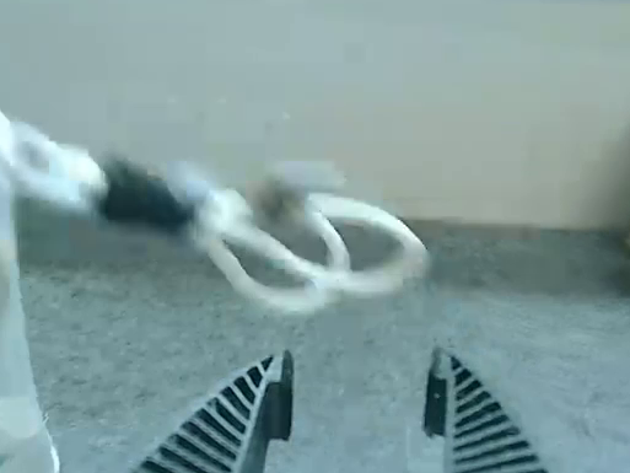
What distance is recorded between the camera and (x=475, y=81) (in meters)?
0.441

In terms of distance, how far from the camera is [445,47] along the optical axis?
1.399ft

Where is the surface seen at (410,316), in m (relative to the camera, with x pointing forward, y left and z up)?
(0.385, -0.068, -0.056)

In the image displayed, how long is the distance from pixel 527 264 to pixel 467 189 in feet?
0.282

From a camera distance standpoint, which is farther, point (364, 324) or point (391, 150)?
point (391, 150)

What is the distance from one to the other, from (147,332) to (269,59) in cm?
22.2

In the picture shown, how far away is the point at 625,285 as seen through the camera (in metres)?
0.439

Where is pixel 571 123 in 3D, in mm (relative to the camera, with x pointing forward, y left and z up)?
(460, -214, 94)

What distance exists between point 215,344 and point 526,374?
0.198m

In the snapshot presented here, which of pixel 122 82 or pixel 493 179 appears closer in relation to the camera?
pixel 122 82

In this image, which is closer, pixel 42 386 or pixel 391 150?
pixel 42 386

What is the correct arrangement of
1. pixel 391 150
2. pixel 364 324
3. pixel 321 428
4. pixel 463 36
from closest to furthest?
pixel 321 428 → pixel 364 324 → pixel 463 36 → pixel 391 150

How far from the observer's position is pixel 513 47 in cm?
42.6

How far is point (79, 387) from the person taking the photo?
316 millimetres

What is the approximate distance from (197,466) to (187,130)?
401 mm

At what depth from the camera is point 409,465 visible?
0.930 feet

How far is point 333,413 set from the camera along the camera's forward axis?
0.310 m

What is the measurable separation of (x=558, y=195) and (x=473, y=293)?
0.493ft

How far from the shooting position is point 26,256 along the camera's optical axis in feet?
1.366

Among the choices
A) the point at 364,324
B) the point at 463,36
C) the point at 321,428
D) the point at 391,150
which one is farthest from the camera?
the point at 391,150

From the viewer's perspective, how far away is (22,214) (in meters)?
0.463

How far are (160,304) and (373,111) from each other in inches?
8.87

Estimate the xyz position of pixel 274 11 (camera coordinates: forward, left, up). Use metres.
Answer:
(0.413, 0.029, 0.163)
